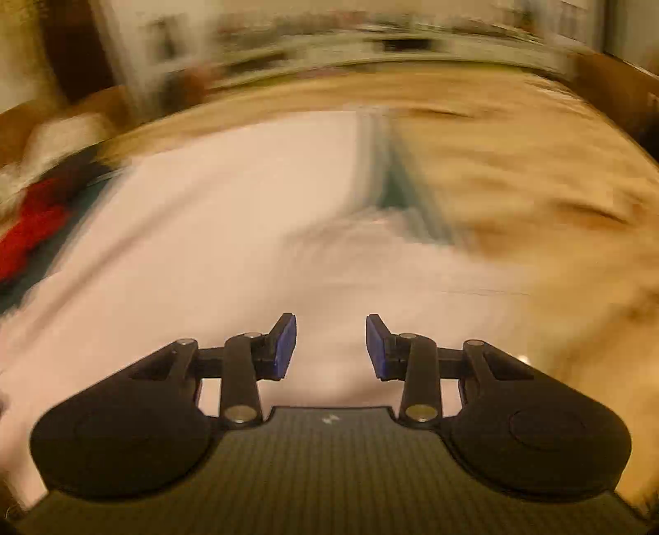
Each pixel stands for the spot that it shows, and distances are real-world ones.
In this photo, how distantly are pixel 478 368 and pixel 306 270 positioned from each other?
21.3cm

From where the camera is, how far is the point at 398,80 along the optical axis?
61.1 centimetres

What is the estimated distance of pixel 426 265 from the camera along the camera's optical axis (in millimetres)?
259

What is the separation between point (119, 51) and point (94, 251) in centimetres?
240.3

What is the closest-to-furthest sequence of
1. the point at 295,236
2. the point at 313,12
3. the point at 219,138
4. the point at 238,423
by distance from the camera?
the point at 238,423 < the point at 295,236 < the point at 219,138 < the point at 313,12

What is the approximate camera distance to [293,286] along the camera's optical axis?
0.871 feet

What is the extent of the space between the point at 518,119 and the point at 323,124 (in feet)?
1.185

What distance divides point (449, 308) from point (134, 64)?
8.728 feet

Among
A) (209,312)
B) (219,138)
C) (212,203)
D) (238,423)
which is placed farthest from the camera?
(219,138)

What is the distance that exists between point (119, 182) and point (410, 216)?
51.1 cm

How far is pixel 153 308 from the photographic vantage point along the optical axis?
271 millimetres

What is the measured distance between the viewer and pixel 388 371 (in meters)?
0.096

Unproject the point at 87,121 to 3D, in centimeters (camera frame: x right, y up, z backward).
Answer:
(-115.6, 63.7, -100.6)

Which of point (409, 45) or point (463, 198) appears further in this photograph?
point (409, 45)

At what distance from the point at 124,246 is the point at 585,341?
532mm

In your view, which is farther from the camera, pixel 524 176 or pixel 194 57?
pixel 194 57

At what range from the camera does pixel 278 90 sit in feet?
2.170

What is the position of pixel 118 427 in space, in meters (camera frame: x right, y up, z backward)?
(-0.043, -0.035, -0.044)

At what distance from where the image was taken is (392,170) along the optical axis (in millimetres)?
357

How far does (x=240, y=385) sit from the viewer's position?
0.068 m

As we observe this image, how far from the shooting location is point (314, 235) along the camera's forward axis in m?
0.301

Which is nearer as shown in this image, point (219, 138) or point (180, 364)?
point (180, 364)

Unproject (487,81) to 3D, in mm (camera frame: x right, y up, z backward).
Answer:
(381, 427, -593)
